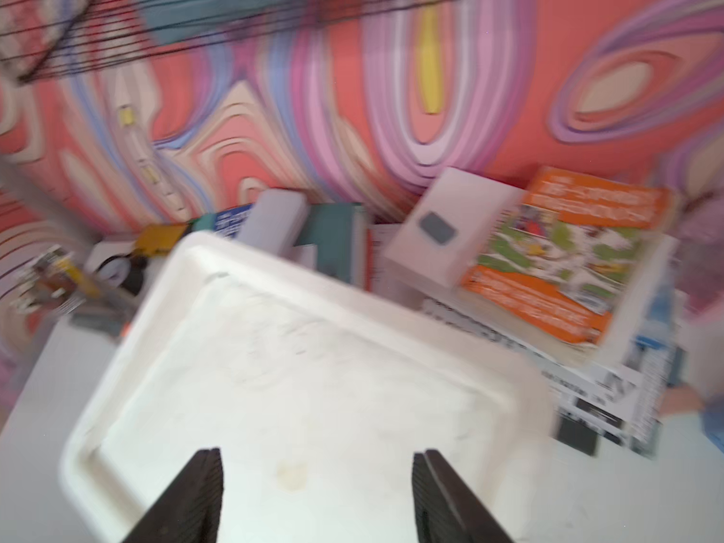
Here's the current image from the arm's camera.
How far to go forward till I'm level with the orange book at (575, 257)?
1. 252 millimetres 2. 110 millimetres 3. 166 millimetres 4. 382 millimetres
1.

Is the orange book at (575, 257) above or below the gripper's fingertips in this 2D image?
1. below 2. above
2.

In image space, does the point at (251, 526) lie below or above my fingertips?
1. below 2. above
1.

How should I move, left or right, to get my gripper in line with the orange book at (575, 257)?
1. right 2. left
1.

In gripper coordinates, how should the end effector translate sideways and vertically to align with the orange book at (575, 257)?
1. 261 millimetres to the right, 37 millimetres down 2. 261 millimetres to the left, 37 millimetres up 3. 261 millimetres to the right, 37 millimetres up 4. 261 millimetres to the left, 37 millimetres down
1.

